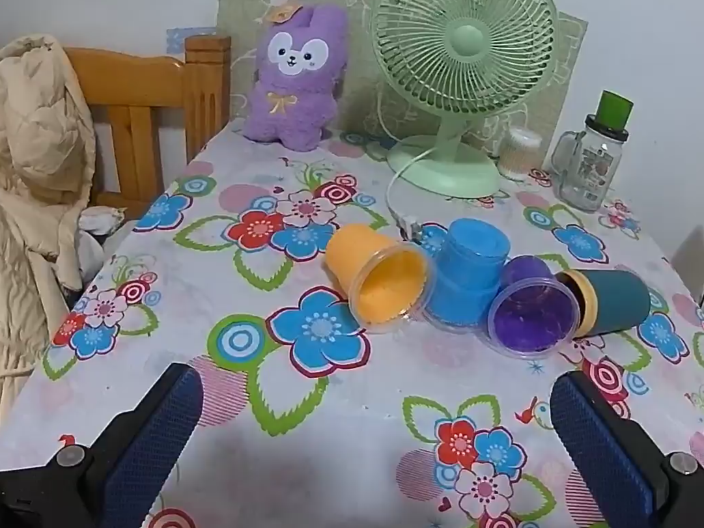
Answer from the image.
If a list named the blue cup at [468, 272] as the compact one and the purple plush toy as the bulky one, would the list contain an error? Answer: no
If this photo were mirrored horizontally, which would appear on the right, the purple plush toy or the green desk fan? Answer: the purple plush toy
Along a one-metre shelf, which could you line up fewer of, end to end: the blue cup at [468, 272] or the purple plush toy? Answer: the purple plush toy
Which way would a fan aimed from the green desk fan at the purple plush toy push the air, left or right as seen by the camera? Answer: left
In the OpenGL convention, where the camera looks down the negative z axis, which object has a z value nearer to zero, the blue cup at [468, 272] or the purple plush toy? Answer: the blue cup
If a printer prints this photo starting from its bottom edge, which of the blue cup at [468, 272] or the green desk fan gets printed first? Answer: the blue cup
